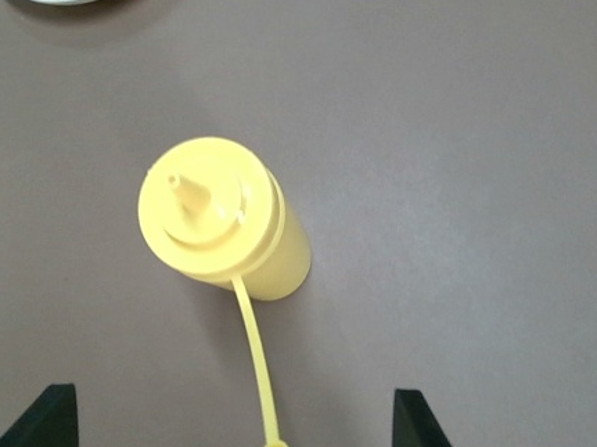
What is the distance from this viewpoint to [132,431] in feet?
1.230

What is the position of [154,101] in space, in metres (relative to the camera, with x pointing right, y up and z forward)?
(-0.116, 0.098, 0.423)

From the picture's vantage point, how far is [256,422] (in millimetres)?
366

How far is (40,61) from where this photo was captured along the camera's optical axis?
0.445 metres

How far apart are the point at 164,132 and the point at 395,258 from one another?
0.663 feet

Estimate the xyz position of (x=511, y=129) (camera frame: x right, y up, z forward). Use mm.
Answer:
(151, 67, 384)

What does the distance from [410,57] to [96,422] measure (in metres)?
0.353

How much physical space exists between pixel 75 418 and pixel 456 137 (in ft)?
1.044

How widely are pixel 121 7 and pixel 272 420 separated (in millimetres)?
379

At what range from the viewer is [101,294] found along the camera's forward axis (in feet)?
1.302

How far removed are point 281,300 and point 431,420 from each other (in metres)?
0.253

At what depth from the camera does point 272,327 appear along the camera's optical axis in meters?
0.377

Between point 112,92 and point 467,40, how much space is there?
28.2 cm

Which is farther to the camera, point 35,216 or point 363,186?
point 35,216

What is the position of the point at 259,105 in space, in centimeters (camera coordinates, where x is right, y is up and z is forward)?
(-3.0, 9.1, 41.2)

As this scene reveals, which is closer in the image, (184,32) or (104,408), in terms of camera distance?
(104,408)

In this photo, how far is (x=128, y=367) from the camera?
38.4 centimetres

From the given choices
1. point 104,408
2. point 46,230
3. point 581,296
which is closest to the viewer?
point 581,296

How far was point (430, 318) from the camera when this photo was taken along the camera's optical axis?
1.200ft

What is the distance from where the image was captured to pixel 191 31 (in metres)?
0.432

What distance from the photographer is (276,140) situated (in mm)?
404

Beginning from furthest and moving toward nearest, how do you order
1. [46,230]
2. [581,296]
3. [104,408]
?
[46,230], [104,408], [581,296]

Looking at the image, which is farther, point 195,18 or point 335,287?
point 195,18
